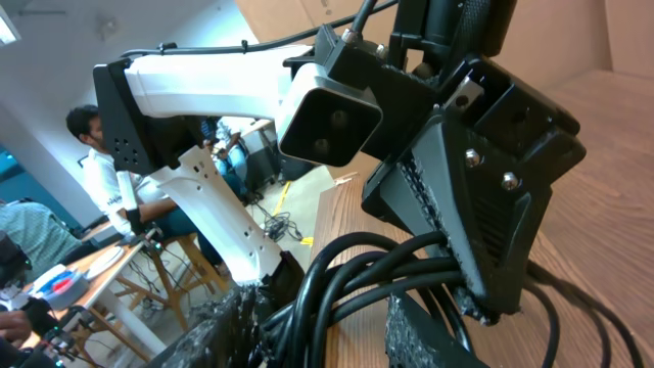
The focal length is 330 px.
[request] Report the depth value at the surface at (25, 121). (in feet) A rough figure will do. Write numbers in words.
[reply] thirteen feet
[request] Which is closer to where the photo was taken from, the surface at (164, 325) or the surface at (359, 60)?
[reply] the surface at (359, 60)
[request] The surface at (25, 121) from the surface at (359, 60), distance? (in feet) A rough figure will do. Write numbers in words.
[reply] seventeen feet
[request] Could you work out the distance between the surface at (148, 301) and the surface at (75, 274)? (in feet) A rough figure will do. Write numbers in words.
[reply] six feet
